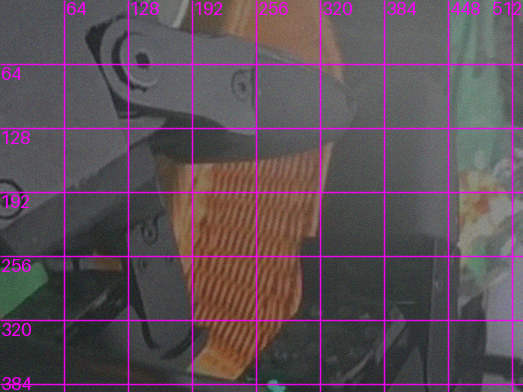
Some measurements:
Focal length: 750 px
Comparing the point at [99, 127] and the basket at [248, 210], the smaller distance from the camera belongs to the point at [99, 127].
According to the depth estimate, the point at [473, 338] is 1215 mm from the camera.
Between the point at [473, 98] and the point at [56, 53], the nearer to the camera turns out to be the point at [56, 53].
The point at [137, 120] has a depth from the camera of 116 mm.
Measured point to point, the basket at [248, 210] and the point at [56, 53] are 461 mm apart.
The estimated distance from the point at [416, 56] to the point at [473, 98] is 111 mm.
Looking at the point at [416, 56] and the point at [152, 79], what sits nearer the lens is the point at [152, 79].
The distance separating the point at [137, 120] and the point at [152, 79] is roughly 6 mm.
